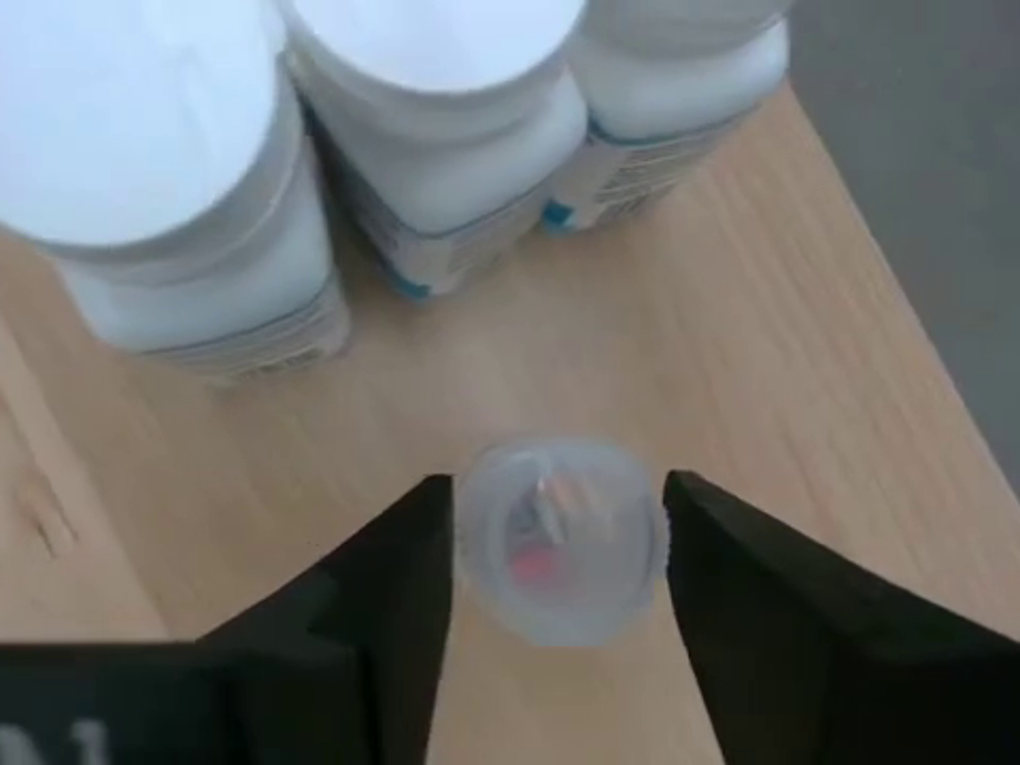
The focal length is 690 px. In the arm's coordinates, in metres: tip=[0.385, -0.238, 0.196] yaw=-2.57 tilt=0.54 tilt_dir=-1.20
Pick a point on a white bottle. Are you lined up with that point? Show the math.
White bottle: pixel (438, 88)
Spot straight below the gripper: (509, 504)
Gap right in the image ≈ -0.021 m
Gap up in the image ≈ 0.049 m
Image right, in the arm's axes = (cos(yaw), sin(yaw)) = (cos(-2.57), sin(-2.57)) = (-0.841, -0.541)
Image up, in the arm's axes = (-sin(yaw), cos(yaw)) = (0.541, -0.841)
Move = gap right × image right + gap up × image up = -0.021 × (-0.841, -0.541) + 0.049 × (0.541, -0.841) = (0.044, -0.030) m
Target = tip + move = (0.385, -0.238) + (0.044, -0.030) = (0.429, -0.268) m
Length of the move = √(0.044² + (-0.030)²) = 0.053 m
Lined up (within 0.02 m)? 0.053 ≥ 0.02, so no
